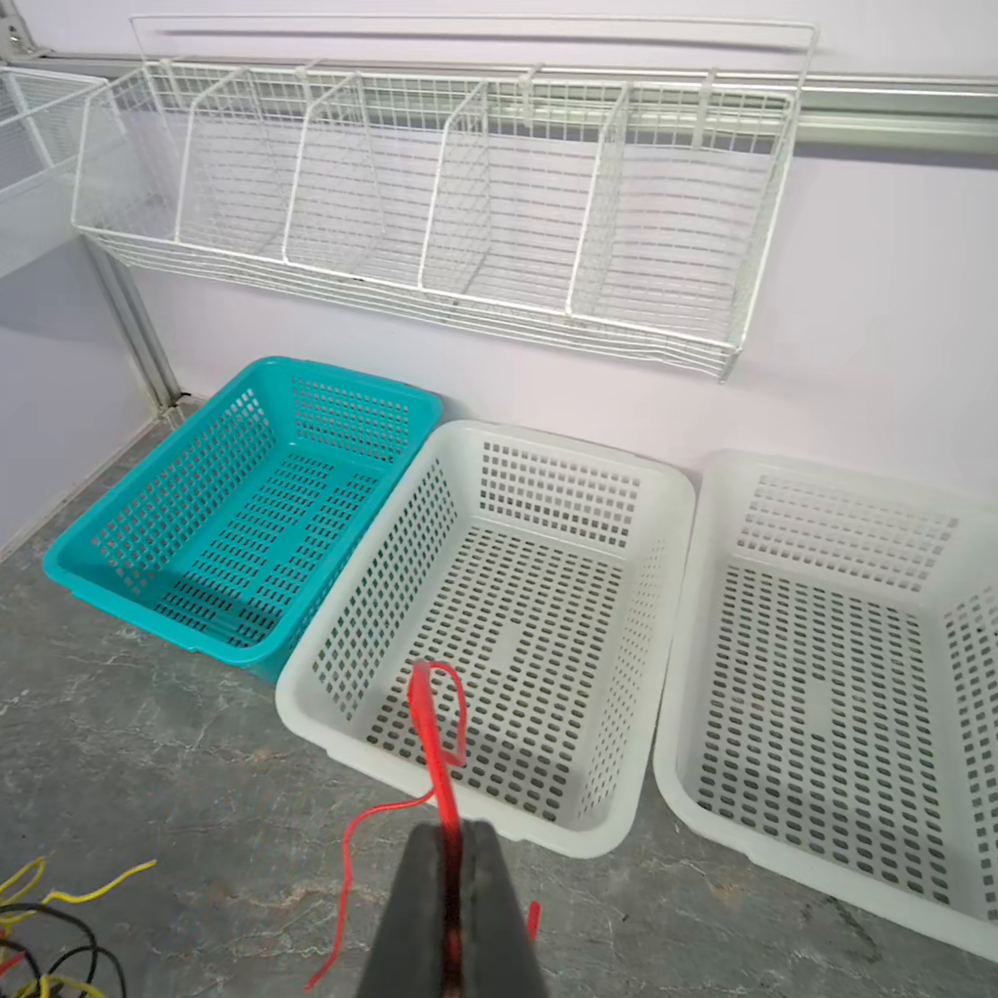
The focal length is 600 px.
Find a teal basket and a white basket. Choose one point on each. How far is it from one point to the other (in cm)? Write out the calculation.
Teal basket: at (207, 552), depth ≈ 67.9 cm
White basket: at (511, 571), depth ≈ 62.8 cm
Difference in the image plane ≈ 33.8 cm
Depth difference = 67.9 - 62.8 = 5.1 cm
Straight-line distance = sqrt(difference in the image plane^2 + depth difference^2) = sqrt(33.8^2 + 5.1^2) = 34.2 cm
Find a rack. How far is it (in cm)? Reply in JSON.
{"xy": [540, 206], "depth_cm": 51.5}
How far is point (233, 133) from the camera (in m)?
0.591
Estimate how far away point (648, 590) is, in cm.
53.9
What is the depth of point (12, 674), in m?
0.595
